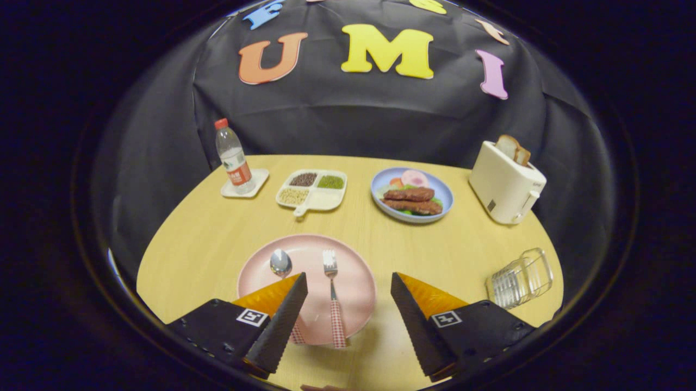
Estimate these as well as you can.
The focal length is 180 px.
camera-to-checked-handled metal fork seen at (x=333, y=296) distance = 22cm
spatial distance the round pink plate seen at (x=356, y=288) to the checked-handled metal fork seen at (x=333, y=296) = 4cm
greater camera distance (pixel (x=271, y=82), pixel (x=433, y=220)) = pixel (x=271, y=82)
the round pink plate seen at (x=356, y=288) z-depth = 23cm
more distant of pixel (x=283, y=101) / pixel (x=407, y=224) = pixel (x=283, y=101)
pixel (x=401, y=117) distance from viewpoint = 58cm
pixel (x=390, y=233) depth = 34cm
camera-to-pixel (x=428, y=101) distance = 52cm
